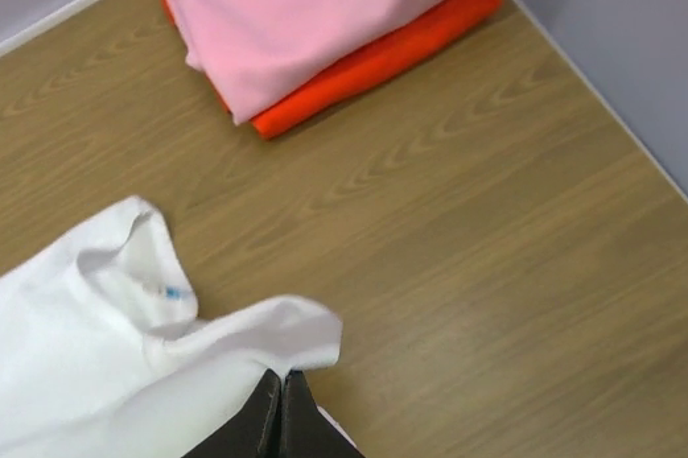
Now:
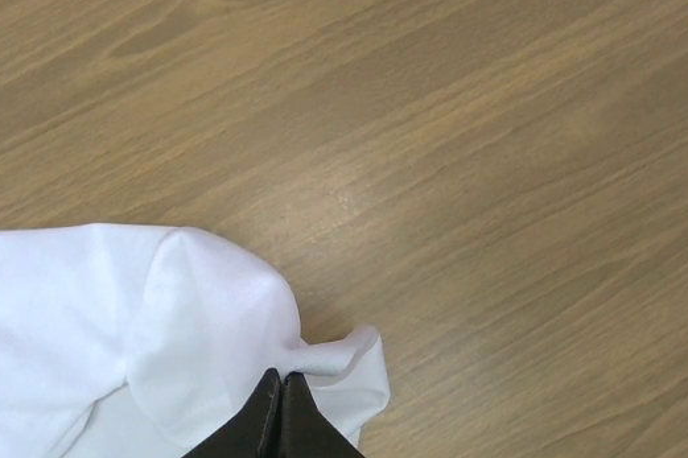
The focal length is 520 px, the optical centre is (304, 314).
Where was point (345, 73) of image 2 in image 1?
[397, 245]
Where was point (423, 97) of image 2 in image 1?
[454, 255]
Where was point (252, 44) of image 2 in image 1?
[334, 233]
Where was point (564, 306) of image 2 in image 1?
[587, 401]
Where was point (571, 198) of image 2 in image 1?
[580, 317]
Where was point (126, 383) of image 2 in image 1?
out of view
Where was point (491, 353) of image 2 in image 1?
[528, 440]
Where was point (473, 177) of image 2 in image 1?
[498, 307]
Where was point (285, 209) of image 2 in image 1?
[360, 338]
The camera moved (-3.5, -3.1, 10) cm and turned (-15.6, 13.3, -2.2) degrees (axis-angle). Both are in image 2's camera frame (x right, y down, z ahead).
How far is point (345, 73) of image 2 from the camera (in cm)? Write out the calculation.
Same point in image 1: (397, 245)
Lens distortion: small
Corrected for the turn = (397, 245) rotated by (15.6, -13.3, 2.2) degrees = (283, 95)
Shift in x = 283 - 345 = -62 px
Pixels from centre = 283 - 304 = -21 px
Depth = (focal length * move right - pixels from centre * move ahead) / shift = (520 * (-3.5) - (-21) * 10) / (-62) = (-1820 - (-210)) / (-62) = -1610 / (-62) = 26.0 cm
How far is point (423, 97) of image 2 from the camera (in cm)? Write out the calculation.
Same point in image 1: (454, 255)
Lens distortion: small
Corrected for the turn = (454, 255) rotated by (15.6, -13.3, 2.2) degrees = (339, 112)
Shift in x = 339 - 423 = -84 px
Pixels from centre = 339 - 304 = 35 px
Depth = (focal length * move right - pixels from centre * move ahead) / shift = (520 * (-3.5) - 35 * 10) / (-84) = (-1820 - 350) / (-84) = -2170 / (-84) = 25.8 cm
